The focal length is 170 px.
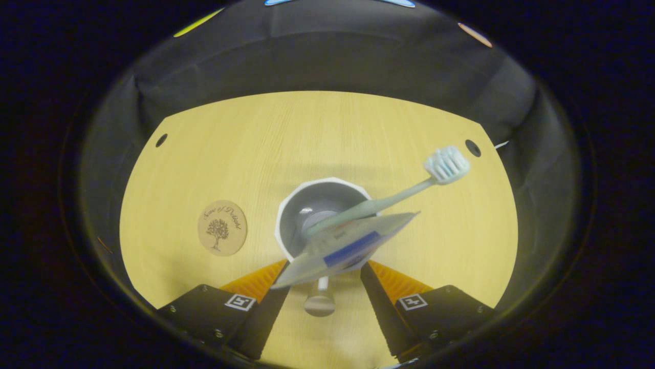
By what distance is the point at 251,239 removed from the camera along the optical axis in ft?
0.622

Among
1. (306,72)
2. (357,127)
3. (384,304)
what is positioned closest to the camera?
(384,304)

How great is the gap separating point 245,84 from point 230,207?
1.361 ft

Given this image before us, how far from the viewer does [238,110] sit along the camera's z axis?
11.54 inches

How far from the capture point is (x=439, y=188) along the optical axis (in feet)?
0.734

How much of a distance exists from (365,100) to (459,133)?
251 millimetres

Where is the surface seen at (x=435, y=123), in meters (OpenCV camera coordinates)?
(0.248, -0.173, 0.292)

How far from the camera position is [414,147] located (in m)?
0.256

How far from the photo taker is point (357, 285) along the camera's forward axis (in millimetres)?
170

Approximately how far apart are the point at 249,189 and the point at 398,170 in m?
0.223

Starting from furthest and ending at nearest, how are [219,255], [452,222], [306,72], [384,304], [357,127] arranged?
[306,72]
[357,127]
[452,222]
[219,255]
[384,304]

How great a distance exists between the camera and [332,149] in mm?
249

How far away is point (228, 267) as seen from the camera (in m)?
0.171

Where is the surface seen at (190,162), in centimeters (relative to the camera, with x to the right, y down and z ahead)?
(-26.9, -6.1, 23.5)

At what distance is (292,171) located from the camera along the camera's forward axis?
231mm

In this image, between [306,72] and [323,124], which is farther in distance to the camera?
[306,72]

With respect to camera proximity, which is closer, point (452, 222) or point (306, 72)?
point (452, 222)

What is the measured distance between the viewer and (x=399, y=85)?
0.329 m

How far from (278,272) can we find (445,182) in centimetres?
13.3

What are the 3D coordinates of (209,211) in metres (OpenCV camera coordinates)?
(-0.178, 0.037, 0.199)

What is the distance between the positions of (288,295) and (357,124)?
1.055ft

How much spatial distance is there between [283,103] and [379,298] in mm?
385
